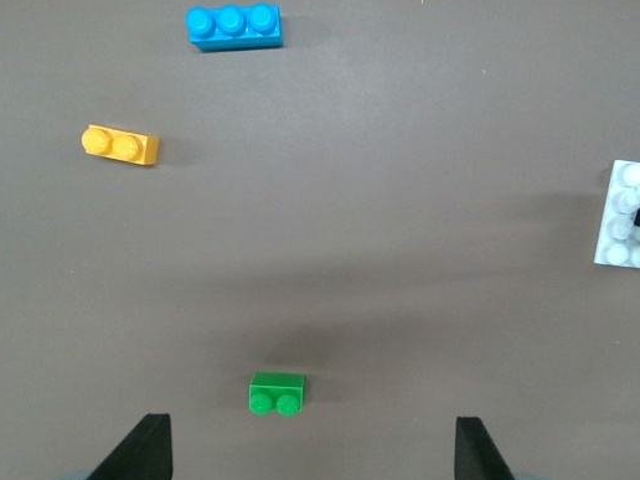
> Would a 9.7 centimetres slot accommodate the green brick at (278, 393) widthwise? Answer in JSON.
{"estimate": true}
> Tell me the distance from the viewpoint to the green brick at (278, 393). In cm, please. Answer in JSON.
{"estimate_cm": 56.2}
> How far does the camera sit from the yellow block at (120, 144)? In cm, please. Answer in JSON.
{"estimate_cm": 50.5}
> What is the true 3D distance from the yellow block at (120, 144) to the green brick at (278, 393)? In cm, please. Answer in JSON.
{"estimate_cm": 32.7}
